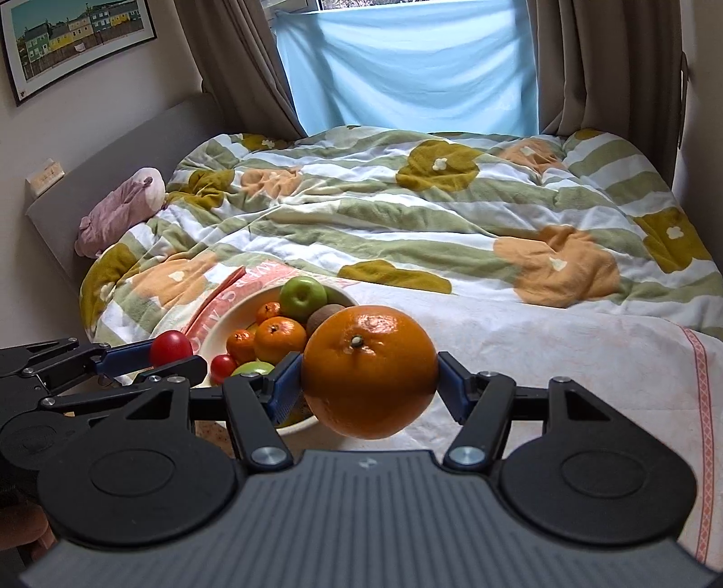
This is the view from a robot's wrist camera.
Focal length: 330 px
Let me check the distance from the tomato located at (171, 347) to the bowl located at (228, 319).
about 8.3 inches
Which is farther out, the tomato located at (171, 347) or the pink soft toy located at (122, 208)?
the pink soft toy
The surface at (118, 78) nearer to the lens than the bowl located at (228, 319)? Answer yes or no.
no
